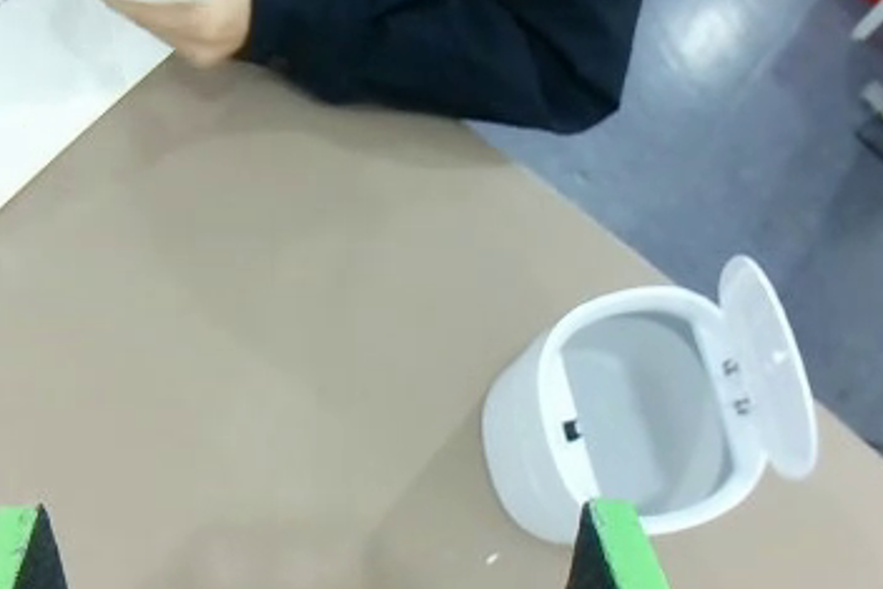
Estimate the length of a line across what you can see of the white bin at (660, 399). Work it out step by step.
Real span ≈ 13.5 cm
Edge pixels: (610, 294), (678, 530)
Span in pixels = √((678 - 610)² + (530 - 294)²) = 246 px
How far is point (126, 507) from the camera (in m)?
0.56
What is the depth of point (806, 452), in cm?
39.3
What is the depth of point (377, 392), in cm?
59.9
